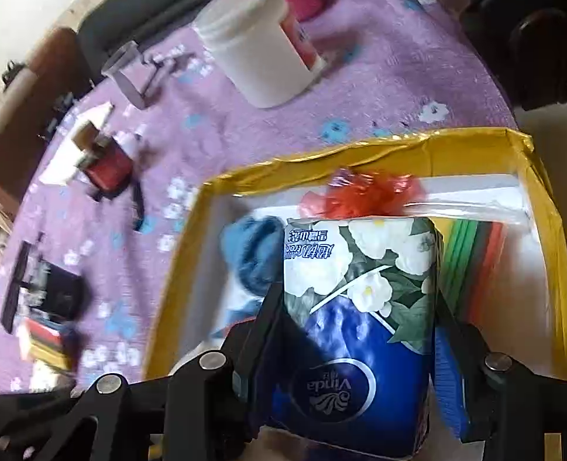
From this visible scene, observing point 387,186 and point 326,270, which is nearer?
point 326,270

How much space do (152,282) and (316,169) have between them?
0.633ft

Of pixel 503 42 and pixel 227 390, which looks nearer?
pixel 227 390

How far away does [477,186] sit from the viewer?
0.594 ft

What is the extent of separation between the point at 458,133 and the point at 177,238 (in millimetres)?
256

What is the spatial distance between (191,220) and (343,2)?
304mm

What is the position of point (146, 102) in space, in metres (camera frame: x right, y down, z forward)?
(-0.223, -0.192, 0.515)

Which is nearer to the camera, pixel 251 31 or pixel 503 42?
pixel 251 31

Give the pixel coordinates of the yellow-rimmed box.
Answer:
(562,215)

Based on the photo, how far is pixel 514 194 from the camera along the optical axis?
0.166m

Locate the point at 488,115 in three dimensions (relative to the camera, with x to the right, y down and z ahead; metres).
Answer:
(0.141, -0.079, 0.212)

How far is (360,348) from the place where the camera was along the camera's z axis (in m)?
0.097

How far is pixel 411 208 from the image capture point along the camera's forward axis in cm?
19.4

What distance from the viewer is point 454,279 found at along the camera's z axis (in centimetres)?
15.5

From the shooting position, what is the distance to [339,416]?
0.316ft

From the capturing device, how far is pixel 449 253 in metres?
0.163

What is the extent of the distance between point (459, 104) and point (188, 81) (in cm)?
38.9

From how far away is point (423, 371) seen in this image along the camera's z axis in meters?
0.092
